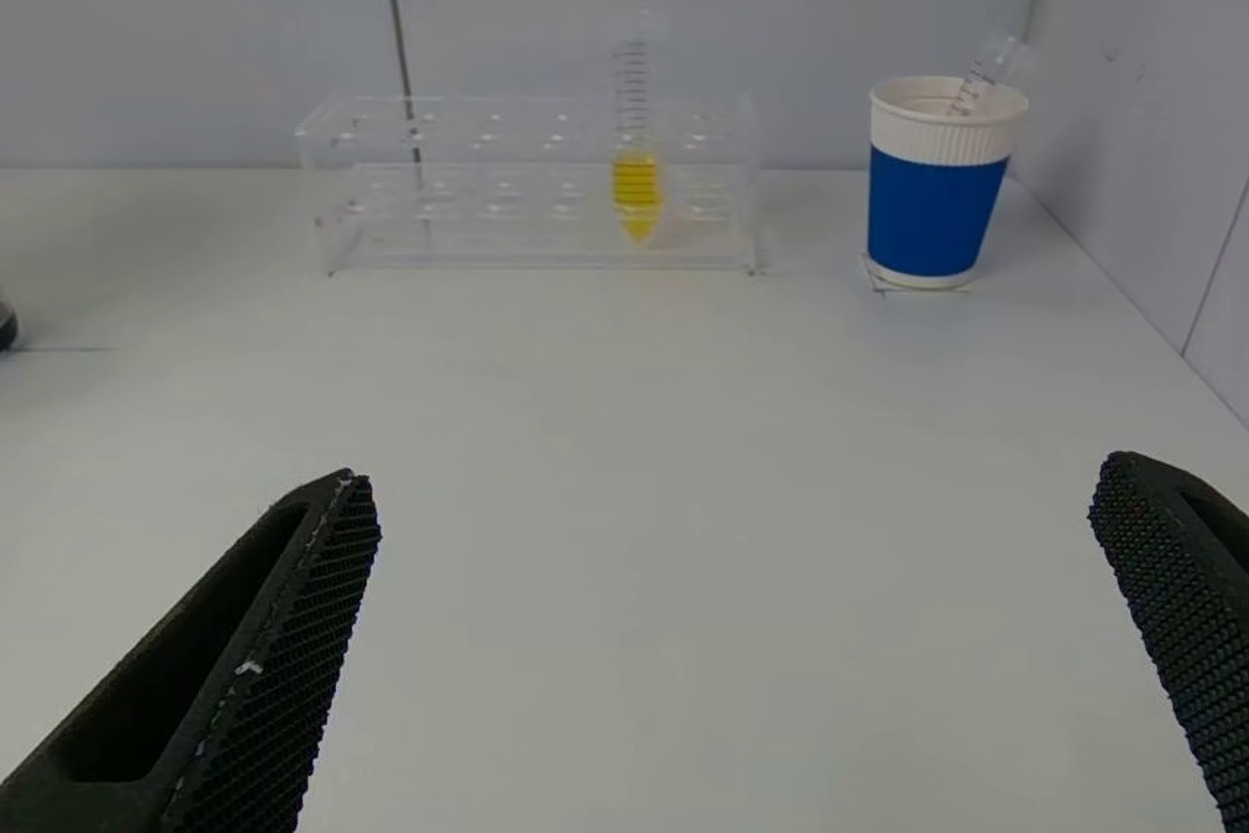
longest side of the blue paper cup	108 mm.
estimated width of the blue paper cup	63 mm.
